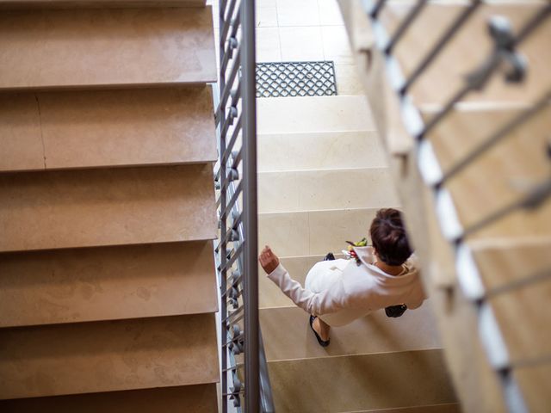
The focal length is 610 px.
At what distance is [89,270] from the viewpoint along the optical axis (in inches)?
108

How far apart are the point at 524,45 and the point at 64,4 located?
1.92m

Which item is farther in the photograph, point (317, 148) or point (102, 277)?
point (317, 148)

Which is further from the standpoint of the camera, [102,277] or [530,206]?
[102,277]

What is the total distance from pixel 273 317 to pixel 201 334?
0.46 metres

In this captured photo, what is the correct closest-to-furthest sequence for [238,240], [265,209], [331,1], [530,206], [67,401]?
[530,206], [238,240], [67,401], [265,209], [331,1]

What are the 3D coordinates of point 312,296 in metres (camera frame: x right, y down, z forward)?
(0.16, 0.39, 2.64)

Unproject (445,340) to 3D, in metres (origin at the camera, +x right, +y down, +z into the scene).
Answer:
(0.37, 0.29, 1.30)

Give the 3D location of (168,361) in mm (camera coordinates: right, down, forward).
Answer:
(-502, 728, 2840)

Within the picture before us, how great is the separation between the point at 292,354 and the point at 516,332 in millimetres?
2094

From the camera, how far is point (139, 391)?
3061mm

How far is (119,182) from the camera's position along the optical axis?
270cm

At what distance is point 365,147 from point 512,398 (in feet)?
9.65

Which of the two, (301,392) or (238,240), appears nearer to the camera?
(238,240)

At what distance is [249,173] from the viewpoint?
2.06 m

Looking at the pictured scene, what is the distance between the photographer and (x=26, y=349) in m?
2.80

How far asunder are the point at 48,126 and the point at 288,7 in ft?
8.66

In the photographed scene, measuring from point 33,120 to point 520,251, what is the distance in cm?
211

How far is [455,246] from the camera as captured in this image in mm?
1200

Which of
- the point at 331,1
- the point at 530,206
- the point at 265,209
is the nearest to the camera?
the point at 530,206

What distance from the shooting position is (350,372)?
312 centimetres

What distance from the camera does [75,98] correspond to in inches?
104

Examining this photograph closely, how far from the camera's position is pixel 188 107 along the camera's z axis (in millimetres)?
2662
